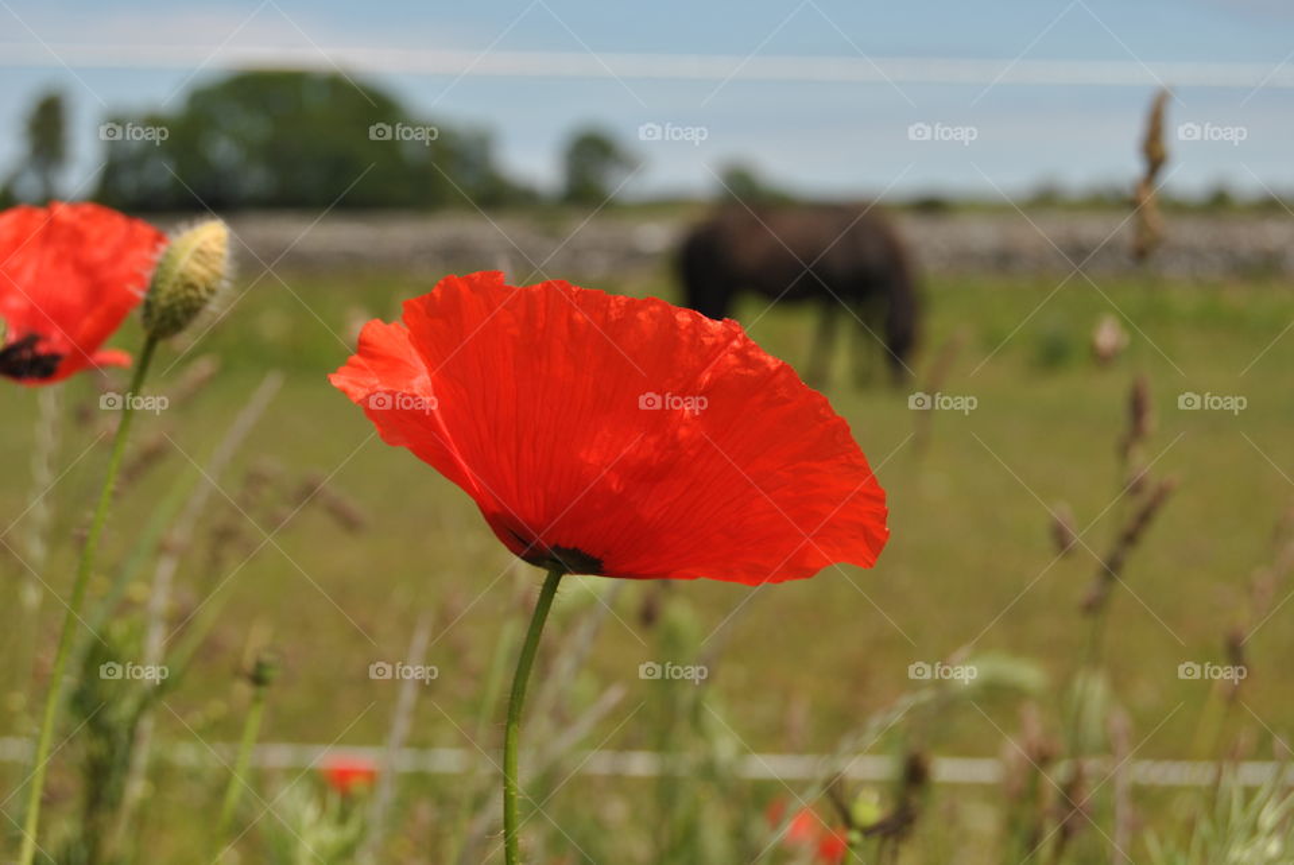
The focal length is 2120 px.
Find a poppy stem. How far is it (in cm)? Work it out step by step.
Position in the image: (516, 714)
Endpoints: (508, 862), (551, 569)
Apparent size = √((551 - 508)² + (862 - 569)²) = 296 px
Physical size ≈ 3.9 cm
Depth = focal length × physical size / apparent size = 2120 × 3.9 / 296 = 27.9 cm
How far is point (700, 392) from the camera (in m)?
0.288
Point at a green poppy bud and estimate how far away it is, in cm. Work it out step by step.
Position in the image: (186, 278)
Endpoints: (152, 336), (220, 221)
Apparent size = √((220 - 152)² + (336 - 221)²) = 134 px
Physical size ≈ 1.9 cm
Depth = focal length × physical size / apparent size = 2120 × 1.9 / 134 = 30.1 cm
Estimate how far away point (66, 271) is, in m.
0.311
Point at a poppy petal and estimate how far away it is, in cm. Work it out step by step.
Position in the image: (619, 434)
Endpoints: (360, 345), (886, 531)
Apparent size = √((886 - 360)² + (531 - 345)²) = 558 px
Physical size ≈ 7.6 cm
Depth = focal length × physical size / apparent size = 2120 × 7.6 / 558 = 28.9 cm
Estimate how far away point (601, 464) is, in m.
0.289
